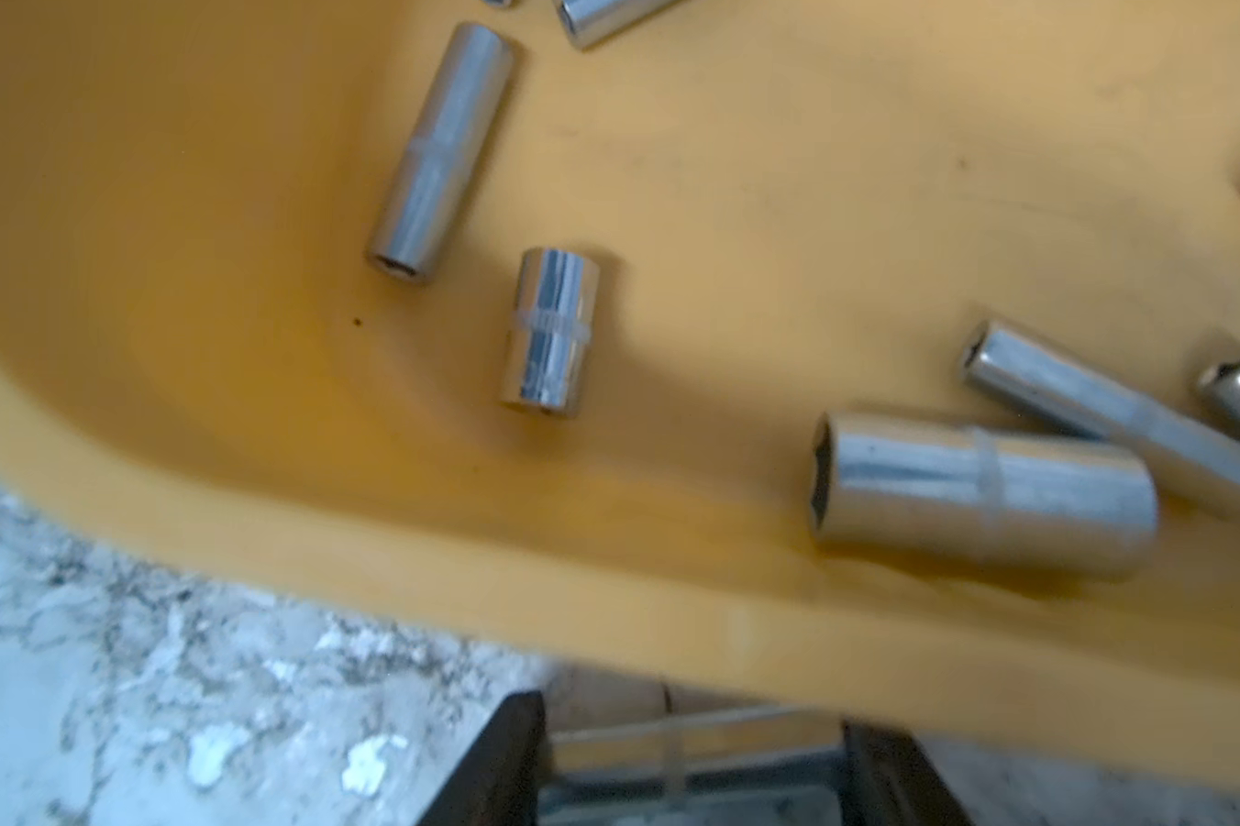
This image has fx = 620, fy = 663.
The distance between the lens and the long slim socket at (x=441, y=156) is 0.111m.
